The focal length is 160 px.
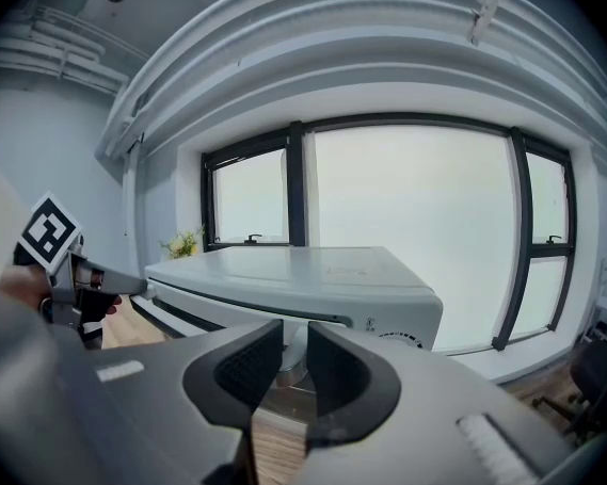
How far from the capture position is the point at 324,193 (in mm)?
1052

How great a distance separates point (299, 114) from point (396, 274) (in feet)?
3.683

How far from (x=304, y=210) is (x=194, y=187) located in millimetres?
1015

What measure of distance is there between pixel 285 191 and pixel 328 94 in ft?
2.186

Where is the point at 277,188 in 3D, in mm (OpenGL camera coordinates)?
(-188, 405, -1148)

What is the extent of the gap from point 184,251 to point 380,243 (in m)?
1.061

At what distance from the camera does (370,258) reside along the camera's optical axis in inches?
8.44

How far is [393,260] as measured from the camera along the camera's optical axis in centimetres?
20.0

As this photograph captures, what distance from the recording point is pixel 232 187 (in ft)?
4.166

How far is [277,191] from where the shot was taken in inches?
45.40

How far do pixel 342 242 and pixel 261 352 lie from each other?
1019mm

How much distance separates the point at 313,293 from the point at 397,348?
0.075 metres

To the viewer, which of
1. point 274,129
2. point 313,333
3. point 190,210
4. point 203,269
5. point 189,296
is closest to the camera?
point 313,333

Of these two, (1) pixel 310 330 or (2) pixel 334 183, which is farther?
(2) pixel 334 183

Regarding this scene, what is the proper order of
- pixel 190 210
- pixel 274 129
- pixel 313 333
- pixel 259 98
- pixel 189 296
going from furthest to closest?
pixel 190 210 > pixel 274 129 > pixel 259 98 > pixel 189 296 > pixel 313 333

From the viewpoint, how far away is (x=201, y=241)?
1.302 meters

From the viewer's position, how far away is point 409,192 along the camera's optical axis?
886 mm

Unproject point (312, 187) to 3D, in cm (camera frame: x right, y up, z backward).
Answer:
(5.9, 37.6, -105.6)

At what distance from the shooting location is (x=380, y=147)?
902 mm

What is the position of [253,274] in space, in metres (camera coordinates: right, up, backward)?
(-0.055, -0.035, -0.169)

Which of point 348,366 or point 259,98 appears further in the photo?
point 259,98

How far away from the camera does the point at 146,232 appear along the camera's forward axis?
4.144ft

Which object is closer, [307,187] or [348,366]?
[348,366]
